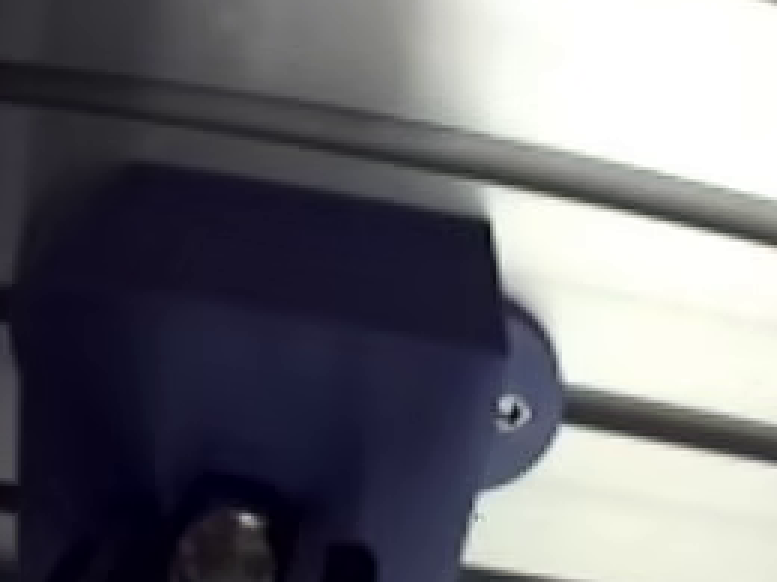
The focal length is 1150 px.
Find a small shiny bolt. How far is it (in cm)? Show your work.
Location: (222, 568)
Edges: (177, 553), (273, 553)
Apparent size = 273 - 177 = 96 px
True size ~ 1.5 cm
Distance = focal length * true size / apparent size = 1150 * 1.5 / 96 = 18.0 cm
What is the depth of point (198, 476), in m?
0.176
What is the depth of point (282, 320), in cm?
16.6
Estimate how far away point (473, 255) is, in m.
0.206
